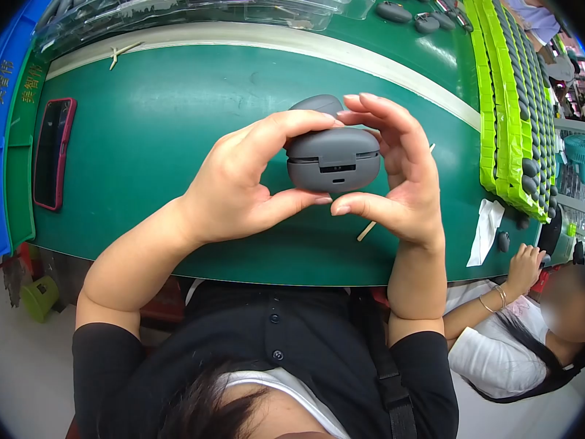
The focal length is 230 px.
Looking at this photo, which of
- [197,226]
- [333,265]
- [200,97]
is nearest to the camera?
[197,226]

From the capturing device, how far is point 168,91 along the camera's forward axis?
0.20 m

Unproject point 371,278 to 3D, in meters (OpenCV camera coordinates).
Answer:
(0.119, 0.087, 0.316)

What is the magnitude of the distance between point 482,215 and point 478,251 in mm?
80

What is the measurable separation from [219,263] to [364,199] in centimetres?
19.0

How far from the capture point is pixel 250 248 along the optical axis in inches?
10.46

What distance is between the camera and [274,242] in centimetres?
27.0

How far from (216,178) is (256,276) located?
0.585ft

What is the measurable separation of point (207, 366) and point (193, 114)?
0.844 feet

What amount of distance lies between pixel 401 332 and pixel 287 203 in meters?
0.26

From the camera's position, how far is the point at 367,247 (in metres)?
0.29

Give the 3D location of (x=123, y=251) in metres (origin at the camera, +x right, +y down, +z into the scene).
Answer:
(-0.160, 0.029, 0.168)

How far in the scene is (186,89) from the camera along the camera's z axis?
209mm

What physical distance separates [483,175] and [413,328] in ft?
1.00

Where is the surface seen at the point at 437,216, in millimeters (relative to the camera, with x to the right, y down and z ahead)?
(130, -4, 172)

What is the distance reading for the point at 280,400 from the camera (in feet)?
0.53

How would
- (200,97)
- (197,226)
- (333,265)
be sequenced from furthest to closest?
(333,265) > (200,97) > (197,226)

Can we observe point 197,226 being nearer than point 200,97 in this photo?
Yes

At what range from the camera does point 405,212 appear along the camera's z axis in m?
0.17

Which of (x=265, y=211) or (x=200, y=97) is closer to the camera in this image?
(x=265, y=211)

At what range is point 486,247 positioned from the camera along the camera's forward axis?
35.6cm

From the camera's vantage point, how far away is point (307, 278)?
296 mm
